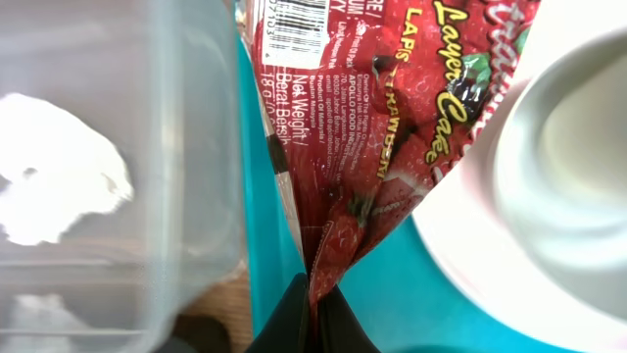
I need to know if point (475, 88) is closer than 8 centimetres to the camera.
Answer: No.
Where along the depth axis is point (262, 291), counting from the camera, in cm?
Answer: Estimated at 19.2 centimetres.
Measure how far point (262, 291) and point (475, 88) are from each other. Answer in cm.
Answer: Straight line: 15.7 centimetres.
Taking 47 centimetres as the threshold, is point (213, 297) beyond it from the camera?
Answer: No.
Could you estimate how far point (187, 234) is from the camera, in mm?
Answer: About 209 millimetres.
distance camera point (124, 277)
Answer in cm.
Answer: 21.7 centimetres or so.
